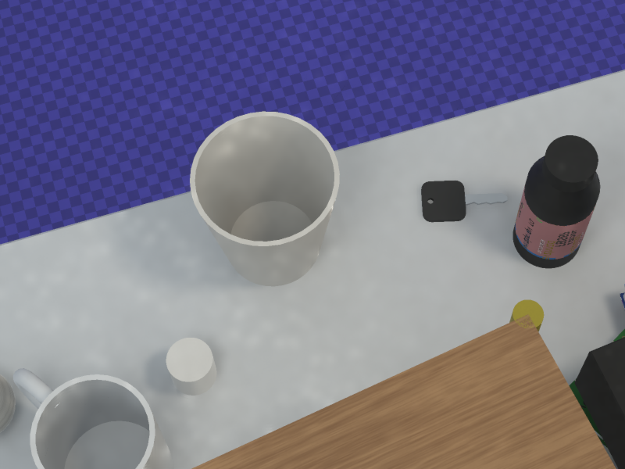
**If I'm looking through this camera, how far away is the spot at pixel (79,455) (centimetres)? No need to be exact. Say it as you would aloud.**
Eighty-three centimetres.

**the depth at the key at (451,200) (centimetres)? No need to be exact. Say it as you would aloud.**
Ninety centimetres.

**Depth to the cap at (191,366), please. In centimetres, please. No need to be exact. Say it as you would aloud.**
Eighty-three centimetres.

